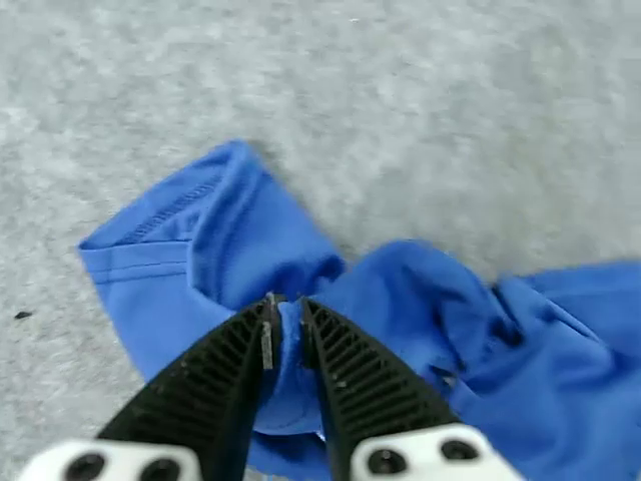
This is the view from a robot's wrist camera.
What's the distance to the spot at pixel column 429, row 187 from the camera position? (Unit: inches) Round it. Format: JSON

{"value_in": 9}

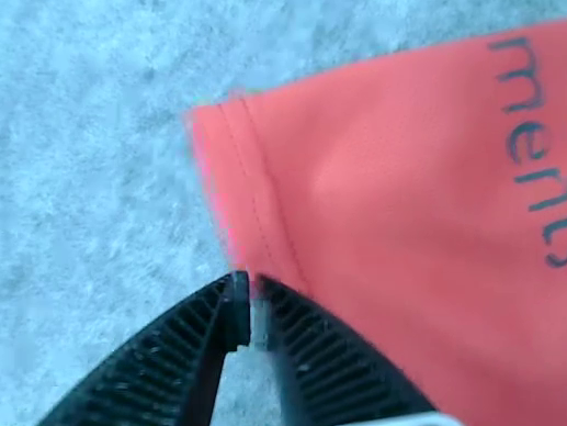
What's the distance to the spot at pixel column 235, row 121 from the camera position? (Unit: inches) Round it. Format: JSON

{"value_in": 5}

